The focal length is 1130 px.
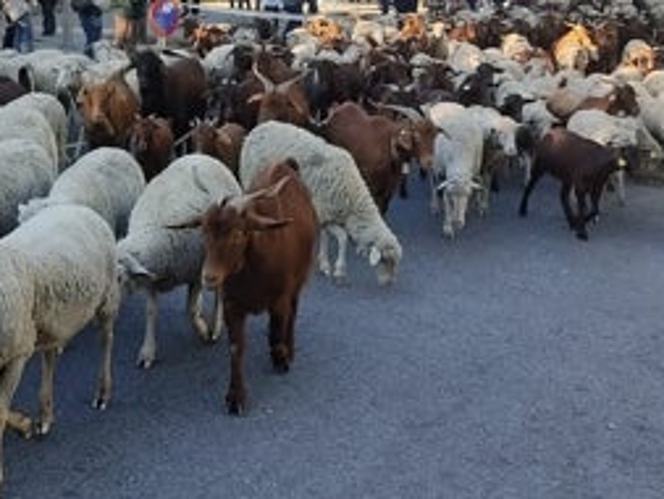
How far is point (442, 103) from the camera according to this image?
11.2m

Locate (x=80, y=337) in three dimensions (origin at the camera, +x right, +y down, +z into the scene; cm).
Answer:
(-154, 54, 682)

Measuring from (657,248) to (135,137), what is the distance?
14.8 feet

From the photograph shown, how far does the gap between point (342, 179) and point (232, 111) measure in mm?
3541

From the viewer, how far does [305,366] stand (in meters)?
6.60

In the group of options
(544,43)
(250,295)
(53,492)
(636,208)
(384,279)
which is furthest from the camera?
(544,43)

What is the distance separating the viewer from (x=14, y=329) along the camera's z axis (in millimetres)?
4853

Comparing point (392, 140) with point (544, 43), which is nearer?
point (392, 140)

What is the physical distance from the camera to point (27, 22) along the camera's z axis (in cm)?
1824

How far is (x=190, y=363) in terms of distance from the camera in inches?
256

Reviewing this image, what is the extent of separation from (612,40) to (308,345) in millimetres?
13770

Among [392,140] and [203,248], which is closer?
[203,248]

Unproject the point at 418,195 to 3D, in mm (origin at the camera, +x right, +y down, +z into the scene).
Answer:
(860, -551, 11565)

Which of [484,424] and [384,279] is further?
[384,279]

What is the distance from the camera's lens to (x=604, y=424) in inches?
239

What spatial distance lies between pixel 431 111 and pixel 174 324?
179 inches

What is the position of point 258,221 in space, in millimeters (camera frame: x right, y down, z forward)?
(-369, -138, 5634)

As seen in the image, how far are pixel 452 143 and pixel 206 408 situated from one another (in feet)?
15.9

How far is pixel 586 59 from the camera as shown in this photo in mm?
16826

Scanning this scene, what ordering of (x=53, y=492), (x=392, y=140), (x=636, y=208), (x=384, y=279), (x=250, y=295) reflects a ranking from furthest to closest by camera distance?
(x=636, y=208), (x=392, y=140), (x=384, y=279), (x=250, y=295), (x=53, y=492)

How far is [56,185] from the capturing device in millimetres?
6681

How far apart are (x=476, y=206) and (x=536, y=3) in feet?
59.9

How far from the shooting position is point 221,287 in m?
5.80
